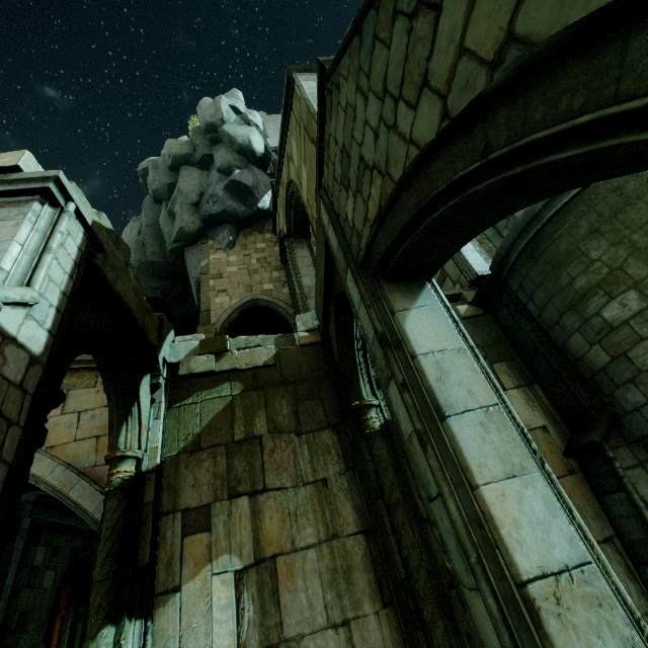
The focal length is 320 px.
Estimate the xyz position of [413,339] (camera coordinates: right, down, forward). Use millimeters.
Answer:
(801, 140, 2896)

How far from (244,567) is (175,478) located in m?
1.79

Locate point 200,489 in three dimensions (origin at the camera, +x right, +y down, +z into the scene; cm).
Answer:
(-203, 273, 534)

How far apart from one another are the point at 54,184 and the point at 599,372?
8487 mm

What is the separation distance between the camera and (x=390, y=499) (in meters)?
4.84

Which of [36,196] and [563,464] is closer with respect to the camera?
[36,196]

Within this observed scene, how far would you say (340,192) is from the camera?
394cm

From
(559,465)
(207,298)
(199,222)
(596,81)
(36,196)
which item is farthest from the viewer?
(199,222)

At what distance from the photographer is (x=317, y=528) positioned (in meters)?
5.06

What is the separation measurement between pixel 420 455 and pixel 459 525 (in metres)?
0.57

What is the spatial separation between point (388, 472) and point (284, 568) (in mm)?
2053

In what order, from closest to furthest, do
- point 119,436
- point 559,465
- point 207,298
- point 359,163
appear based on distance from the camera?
point 359,163
point 119,436
point 559,465
point 207,298

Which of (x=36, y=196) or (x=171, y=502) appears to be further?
(x=171, y=502)

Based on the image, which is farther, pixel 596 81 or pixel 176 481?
pixel 176 481

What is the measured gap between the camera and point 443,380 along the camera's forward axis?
265 centimetres

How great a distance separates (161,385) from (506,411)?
19.3 feet

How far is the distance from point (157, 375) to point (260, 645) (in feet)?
14.7

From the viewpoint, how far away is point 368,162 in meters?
2.90

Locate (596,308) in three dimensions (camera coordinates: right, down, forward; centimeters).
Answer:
(475, -27, 564)

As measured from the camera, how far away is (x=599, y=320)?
561 centimetres

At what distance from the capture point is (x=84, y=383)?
7418 mm

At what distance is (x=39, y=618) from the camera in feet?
46.6

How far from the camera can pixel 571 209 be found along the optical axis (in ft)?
19.9
